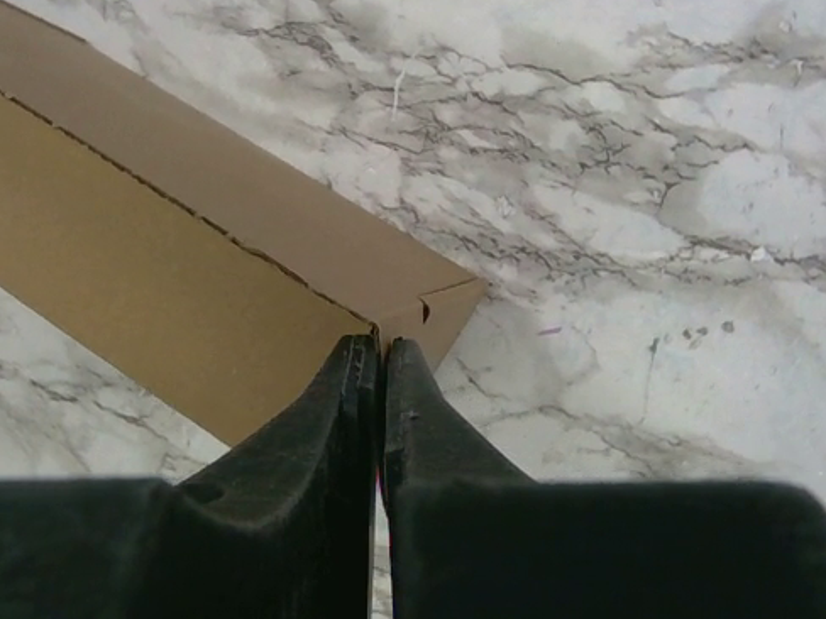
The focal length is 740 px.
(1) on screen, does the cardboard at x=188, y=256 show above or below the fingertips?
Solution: Above.
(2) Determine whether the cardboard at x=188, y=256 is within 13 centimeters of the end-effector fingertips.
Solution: Yes.
